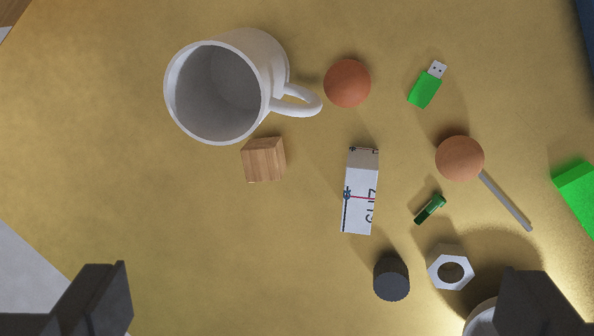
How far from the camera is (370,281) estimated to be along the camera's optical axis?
0.464 meters

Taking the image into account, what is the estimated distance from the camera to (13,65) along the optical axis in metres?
0.438

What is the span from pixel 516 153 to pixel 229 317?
35.2 cm

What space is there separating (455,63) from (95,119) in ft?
1.127

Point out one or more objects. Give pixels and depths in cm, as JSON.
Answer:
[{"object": "cube", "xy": [263, 160], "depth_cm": 39.6}, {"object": "mug", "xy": [230, 87], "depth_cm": 40.5}, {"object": "ball", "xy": [460, 158], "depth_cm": 35.9}, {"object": "USB stick", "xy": [426, 85], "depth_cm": 37.1}, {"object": "bolt", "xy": [430, 207], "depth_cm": 41.1}, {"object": "box", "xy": [359, 190], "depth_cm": 37.1}]

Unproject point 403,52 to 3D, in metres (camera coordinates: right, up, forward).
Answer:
(0.089, 0.097, 0.371)

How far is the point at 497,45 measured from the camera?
35.7cm

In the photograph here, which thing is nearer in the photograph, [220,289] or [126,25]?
[126,25]

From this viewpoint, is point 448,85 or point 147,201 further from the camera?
point 147,201

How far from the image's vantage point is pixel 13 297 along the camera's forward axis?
4.933 ft

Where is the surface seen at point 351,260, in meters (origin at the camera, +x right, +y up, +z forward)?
(0.056, -0.095, 0.458)

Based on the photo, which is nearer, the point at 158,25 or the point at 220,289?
the point at 158,25

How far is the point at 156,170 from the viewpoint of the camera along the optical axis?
45.7 cm

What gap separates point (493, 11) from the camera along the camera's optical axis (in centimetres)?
34.9

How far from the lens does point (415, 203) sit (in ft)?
1.383

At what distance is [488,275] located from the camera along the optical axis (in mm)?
438

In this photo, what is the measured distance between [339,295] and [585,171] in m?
0.260

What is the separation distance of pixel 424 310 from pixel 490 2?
30.3cm
